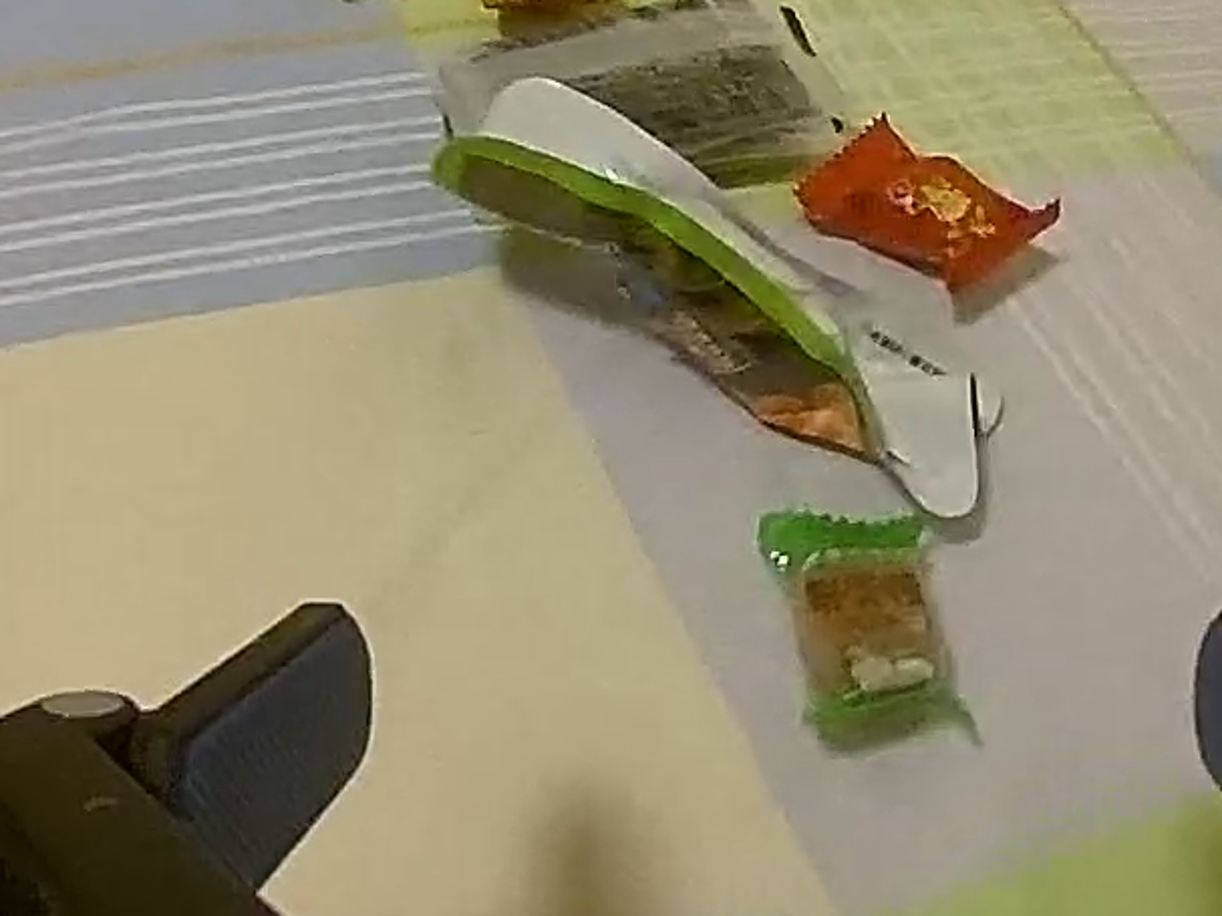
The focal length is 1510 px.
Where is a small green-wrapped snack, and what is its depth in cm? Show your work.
Pixel: (864, 619)
Edge pixels: (838, 518), (889, 737)
Size in the image = sqrt((889 - 838)**2 + (737 - 518)**2) = 225 px
True size ~ 3.8 cm
Distance from the camera = focal length * true size / size in the image = 1510 * 3.8 / 225 = 25.5 cm
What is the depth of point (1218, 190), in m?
0.362
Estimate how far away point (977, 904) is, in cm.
22.2
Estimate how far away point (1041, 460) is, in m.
0.290
